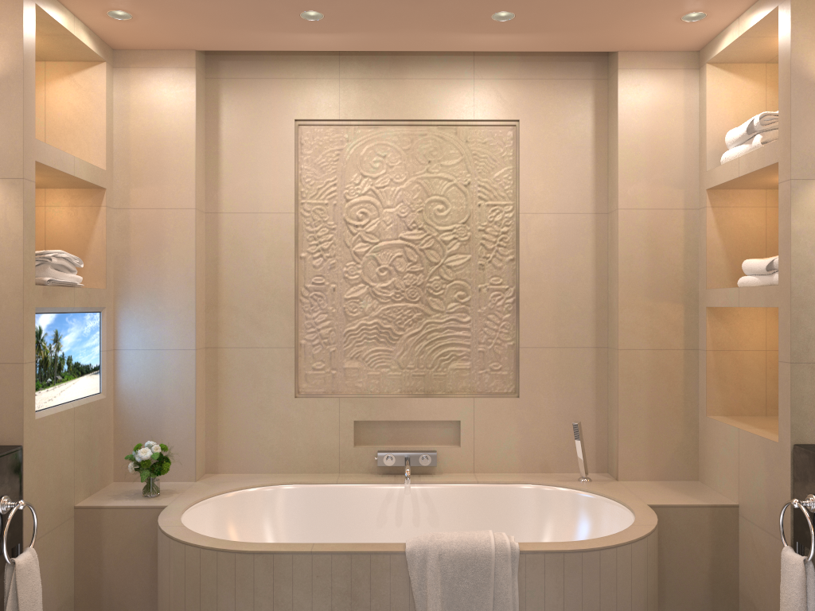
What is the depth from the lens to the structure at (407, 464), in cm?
323.1
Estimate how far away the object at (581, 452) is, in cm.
320.0
